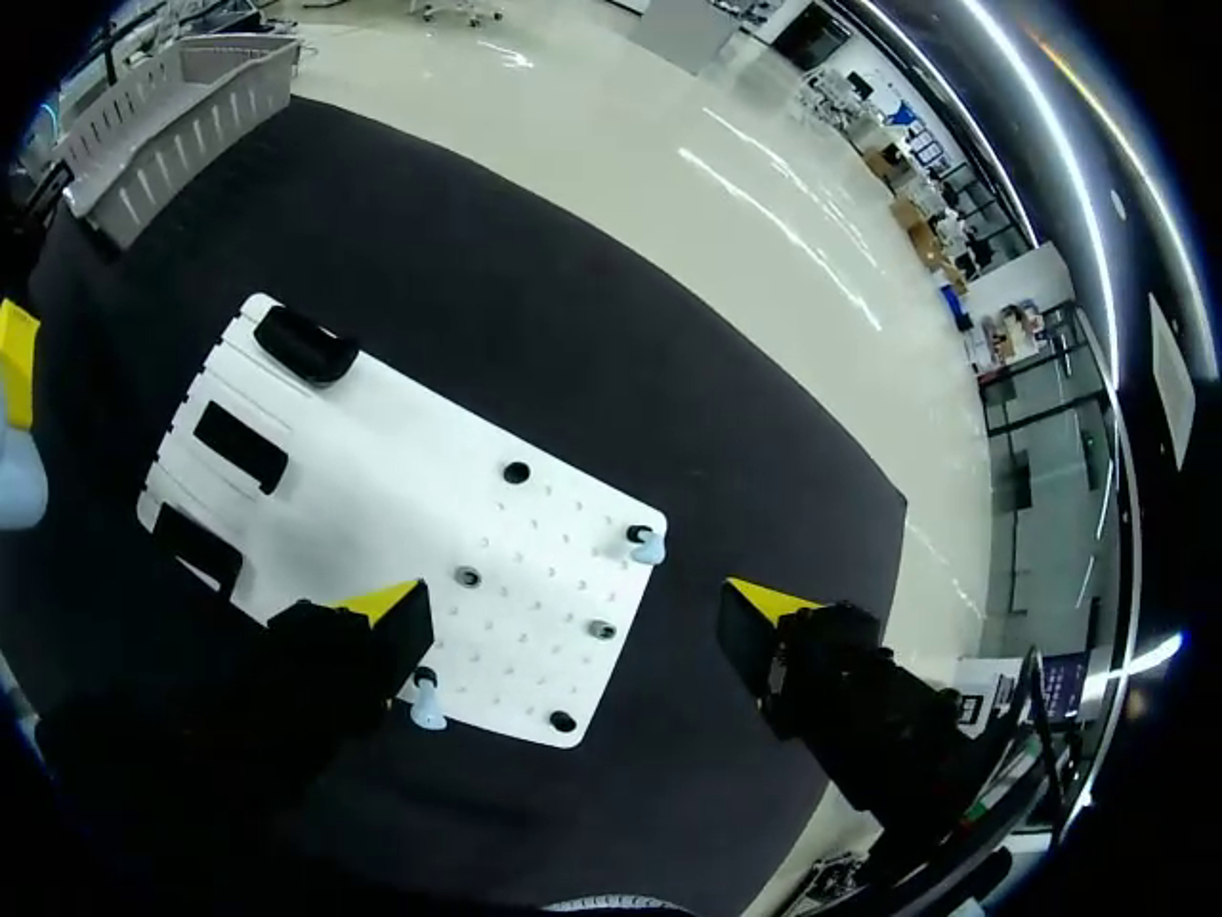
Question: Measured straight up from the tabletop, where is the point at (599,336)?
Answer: 0mm

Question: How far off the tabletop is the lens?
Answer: 215mm

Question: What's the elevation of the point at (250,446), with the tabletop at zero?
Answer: 23mm

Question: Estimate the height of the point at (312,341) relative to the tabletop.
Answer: 28mm

